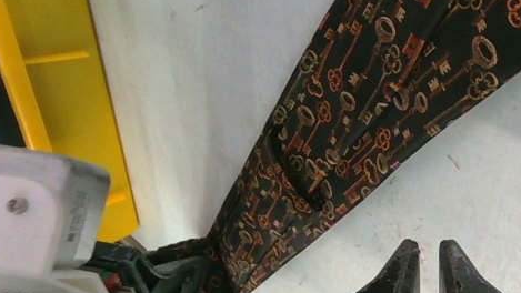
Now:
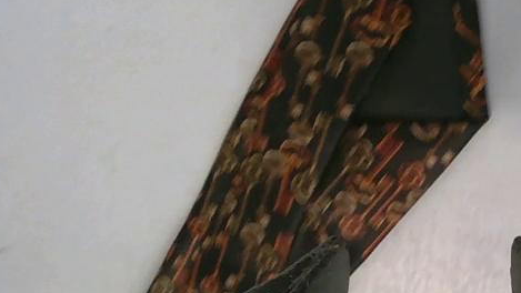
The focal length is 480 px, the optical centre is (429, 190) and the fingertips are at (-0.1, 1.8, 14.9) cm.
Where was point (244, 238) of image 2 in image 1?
[377, 32]
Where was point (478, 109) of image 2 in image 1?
out of view
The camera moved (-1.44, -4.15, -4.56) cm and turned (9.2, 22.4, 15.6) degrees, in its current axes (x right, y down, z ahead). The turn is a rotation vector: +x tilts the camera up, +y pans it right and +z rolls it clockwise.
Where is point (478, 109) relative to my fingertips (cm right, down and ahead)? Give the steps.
In image 1: out of view, so can't triangulate
Depth ≈ 17.7 cm
Right of the camera = (x - centre x) · depth / focal length = (478 - 429) · 17.7 / 480 = 1.8 cm
Down from the camera = (y - centre y) · depth / focal length = (109 - 190) · 17.7 / 480 = -3.0 cm
Offset = (right, down, depth) - fingertips = (1.8, -3.0, 17.7) - (-0.1, 1.8, 14.9) = (1.9, -4.8, 2.8) cm
Would closing now pinch that exact spot? no
